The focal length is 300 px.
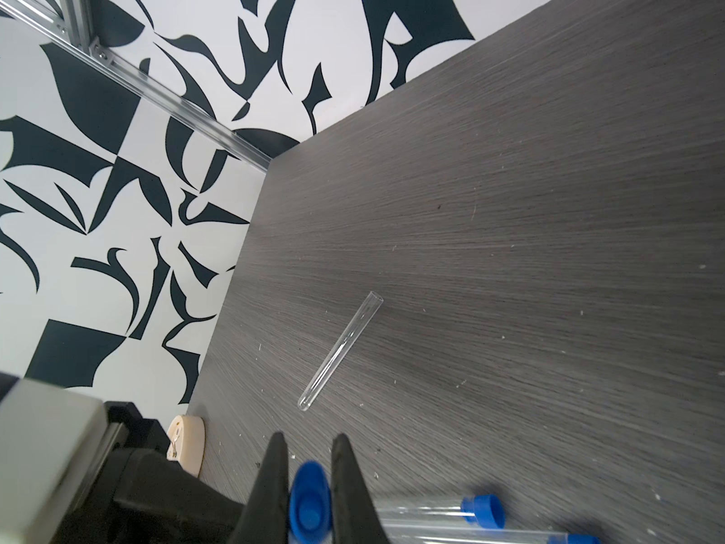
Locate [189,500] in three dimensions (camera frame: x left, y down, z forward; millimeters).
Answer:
(72, 89, 117)

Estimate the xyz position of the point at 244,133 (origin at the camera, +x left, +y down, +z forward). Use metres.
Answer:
(0.269, -0.291, 0.659)

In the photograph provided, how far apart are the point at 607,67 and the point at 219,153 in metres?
0.665

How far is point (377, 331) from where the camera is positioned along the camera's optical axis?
308mm

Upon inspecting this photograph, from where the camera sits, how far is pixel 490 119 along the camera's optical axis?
0.293m

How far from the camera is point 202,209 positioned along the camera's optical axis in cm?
64.5

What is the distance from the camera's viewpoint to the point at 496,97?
0.298m

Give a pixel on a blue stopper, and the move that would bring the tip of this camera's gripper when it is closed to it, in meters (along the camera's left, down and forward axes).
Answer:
(309, 499), offset (0.000, -0.002, -0.025)

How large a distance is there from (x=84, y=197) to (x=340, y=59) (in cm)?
51.0

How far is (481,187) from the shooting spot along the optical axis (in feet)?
0.901

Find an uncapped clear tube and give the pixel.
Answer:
[341,351]

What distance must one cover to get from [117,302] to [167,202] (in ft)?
0.697

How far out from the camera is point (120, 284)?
1.792 ft

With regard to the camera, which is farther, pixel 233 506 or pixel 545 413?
pixel 545 413

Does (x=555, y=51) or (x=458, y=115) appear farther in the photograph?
(x=458, y=115)

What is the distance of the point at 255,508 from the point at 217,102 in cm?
69.0

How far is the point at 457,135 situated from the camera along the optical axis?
1.033 ft

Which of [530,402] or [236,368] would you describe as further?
[236,368]

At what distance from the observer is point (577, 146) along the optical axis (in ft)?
0.759
